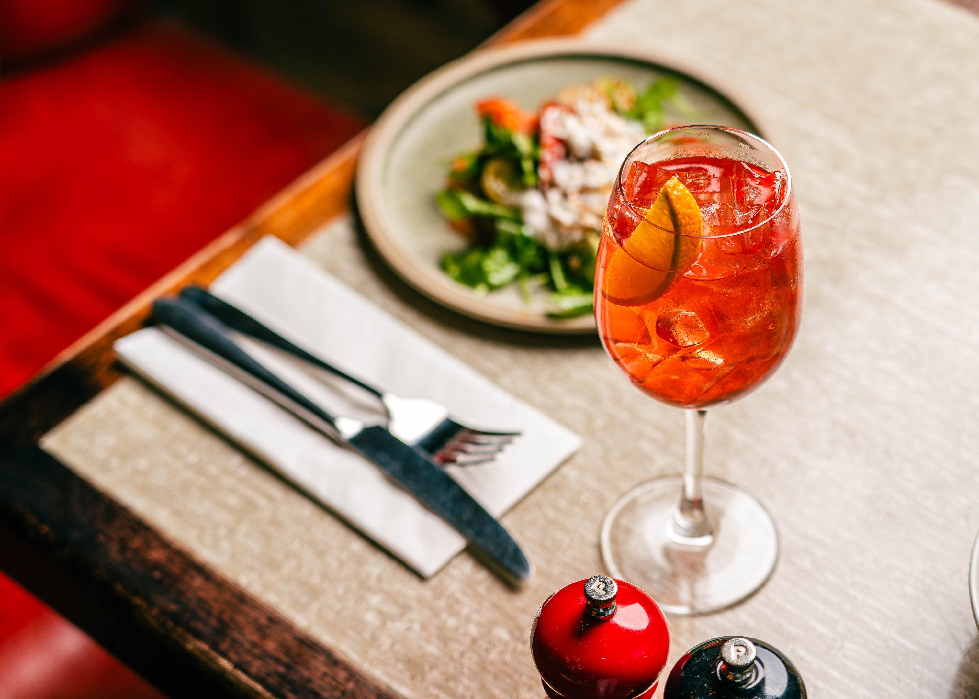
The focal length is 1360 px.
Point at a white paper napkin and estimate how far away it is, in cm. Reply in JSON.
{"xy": [374, 362], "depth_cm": 65.3}
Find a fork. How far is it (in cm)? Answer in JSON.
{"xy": [398, 409], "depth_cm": 61.8}
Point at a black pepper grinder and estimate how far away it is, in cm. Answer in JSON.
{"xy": [734, 671], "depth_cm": 47.2}
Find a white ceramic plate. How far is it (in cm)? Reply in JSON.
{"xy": [458, 130], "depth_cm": 76.6}
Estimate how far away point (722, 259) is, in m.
0.485
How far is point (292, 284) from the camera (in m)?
0.684
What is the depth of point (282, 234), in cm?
71.5
